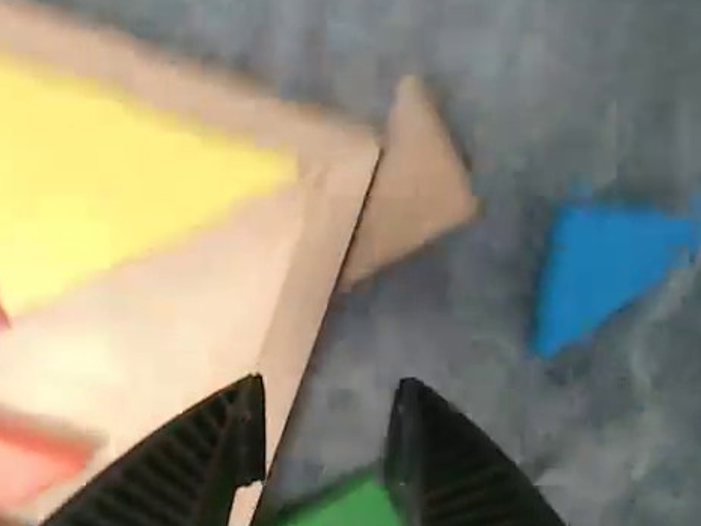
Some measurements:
(1) In this picture, how far from the camera is the point at (159,329)? I need it in mm. A rough figure will do.
Solution: 154
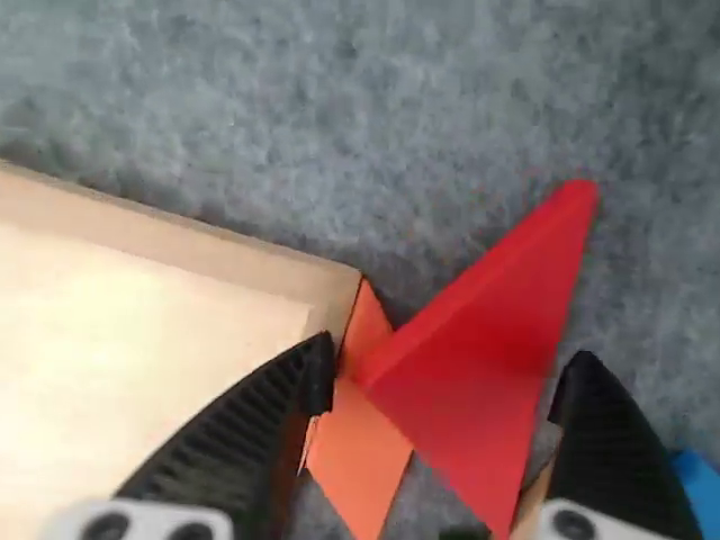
(2) In this picture, how far from the camera is the point at (217,278)? I need it in mm. A rough figure will do.
Solution: 124
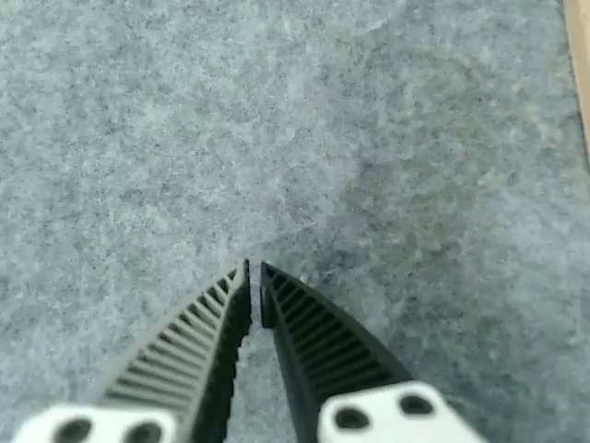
(3) In this picture, how far from the camera is the point at (476,105)? I need it in mm. A rough figure will do.
Solution: 181
